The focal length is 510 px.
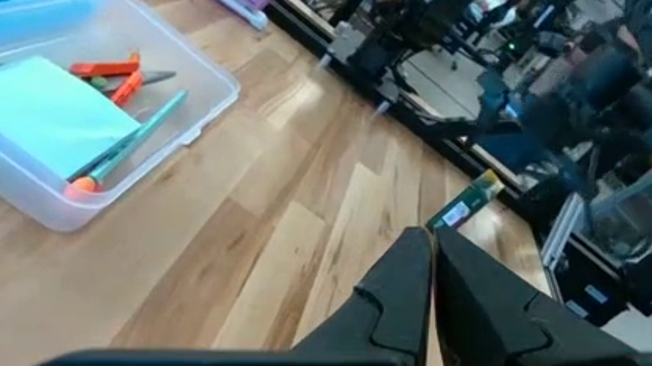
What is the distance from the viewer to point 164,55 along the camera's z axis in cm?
43.5

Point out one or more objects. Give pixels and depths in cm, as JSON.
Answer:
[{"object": "pack", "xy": [460, 206], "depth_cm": 52.4}, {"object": "green pink-tipped pencil", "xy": [127, 151], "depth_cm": 33.6}]

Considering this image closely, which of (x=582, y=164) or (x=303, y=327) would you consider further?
(x=582, y=164)

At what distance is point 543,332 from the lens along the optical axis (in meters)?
0.06

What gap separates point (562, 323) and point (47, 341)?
240 mm

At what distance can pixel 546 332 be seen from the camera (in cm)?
6.0

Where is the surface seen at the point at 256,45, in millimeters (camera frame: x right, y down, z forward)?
(-81, -165, 615)

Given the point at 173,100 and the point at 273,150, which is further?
the point at 273,150

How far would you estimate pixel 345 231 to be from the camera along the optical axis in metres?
0.45

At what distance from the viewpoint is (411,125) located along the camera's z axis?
734mm

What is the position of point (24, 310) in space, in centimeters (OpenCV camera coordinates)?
(-13.3, 5.7, 24.5)

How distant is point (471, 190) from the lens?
0.52m

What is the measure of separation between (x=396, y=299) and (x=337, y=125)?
53.0cm

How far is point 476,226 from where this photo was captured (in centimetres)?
63.2

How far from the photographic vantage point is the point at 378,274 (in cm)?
8.0

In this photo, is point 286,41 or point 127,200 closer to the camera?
point 127,200

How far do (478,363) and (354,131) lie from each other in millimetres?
548

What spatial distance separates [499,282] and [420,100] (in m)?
0.75
